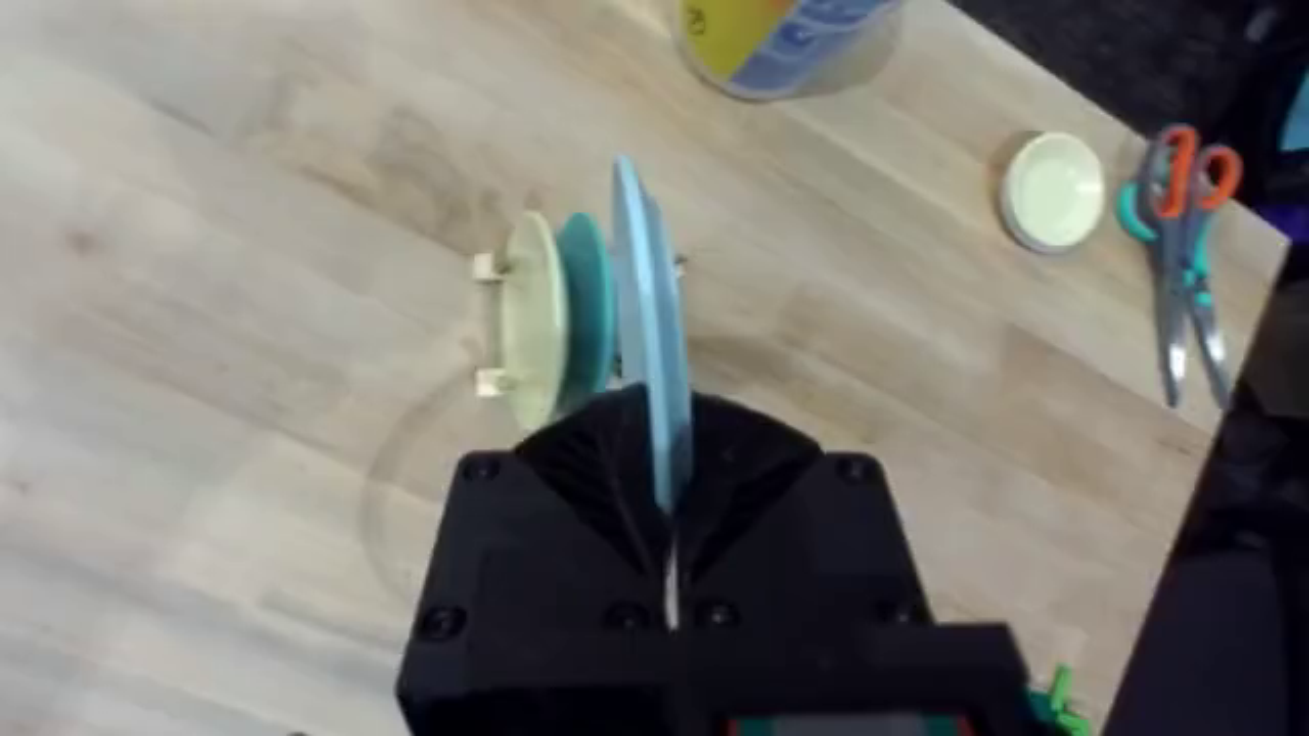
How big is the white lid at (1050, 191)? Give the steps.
Actual size ≈ 8.5 cm
Edge pixels: (1050, 131), (1050, 252)
Size in pixels = 252 − 131 = 121 px
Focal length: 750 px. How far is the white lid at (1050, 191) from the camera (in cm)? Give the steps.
Depth = focal length × actual size / size in pixels = 750 × 8.5 / 121 = 52.7 cm
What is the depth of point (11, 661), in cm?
39.0
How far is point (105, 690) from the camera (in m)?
0.400
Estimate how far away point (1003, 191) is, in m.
0.525
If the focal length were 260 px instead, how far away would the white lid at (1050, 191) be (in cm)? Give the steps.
Depth = focal length × actual size / size in pixels = 260 × 8.5 / 121 = 18.3 cm
